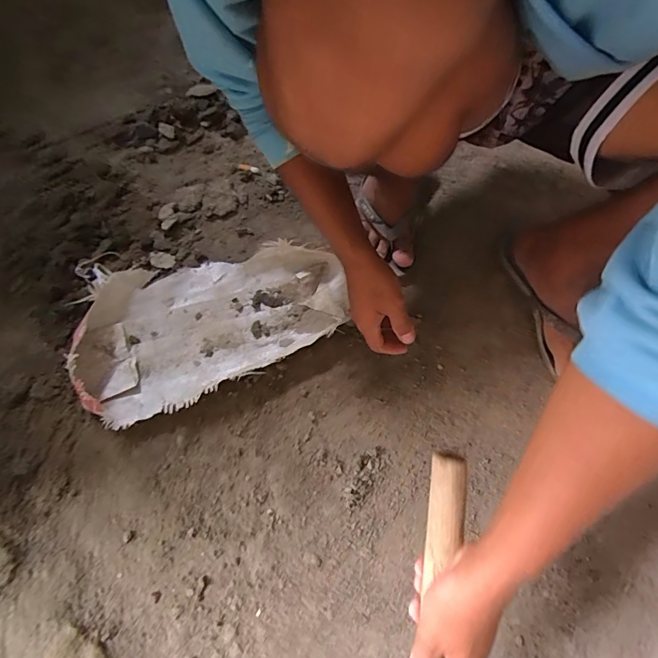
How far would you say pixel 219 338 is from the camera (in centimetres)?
61.5

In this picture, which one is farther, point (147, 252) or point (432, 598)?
point (147, 252)

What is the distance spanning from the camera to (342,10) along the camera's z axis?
183 mm

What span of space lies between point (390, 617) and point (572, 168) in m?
0.773

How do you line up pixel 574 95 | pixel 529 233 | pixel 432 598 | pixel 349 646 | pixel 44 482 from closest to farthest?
1. pixel 432 598
2. pixel 574 95
3. pixel 349 646
4. pixel 44 482
5. pixel 529 233

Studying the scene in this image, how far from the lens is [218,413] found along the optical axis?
1.900 ft

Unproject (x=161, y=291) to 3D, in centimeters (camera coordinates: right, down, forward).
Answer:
(-25.0, -5.7, 62.2)

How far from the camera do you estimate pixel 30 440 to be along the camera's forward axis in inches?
21.99

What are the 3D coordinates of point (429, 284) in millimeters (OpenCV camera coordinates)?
(163, -73, 673)

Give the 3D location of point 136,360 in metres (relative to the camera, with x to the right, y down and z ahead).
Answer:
(-0.273, 0.044, 0.596)

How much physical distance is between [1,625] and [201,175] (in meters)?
0.671

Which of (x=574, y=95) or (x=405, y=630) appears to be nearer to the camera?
(x=574, y=95)

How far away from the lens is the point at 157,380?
593 mm

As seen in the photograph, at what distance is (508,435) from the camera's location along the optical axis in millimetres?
584

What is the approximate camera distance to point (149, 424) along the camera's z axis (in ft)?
1.840

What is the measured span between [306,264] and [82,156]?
17.66 inches

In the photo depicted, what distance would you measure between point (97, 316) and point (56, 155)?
0.355 metres

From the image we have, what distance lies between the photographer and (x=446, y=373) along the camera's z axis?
611 millimetres

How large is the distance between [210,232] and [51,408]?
34.3 cm

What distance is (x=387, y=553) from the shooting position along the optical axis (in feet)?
1.722

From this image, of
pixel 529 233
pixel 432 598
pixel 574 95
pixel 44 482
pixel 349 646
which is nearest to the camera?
pixel 432 598

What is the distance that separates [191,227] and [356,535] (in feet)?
1.719
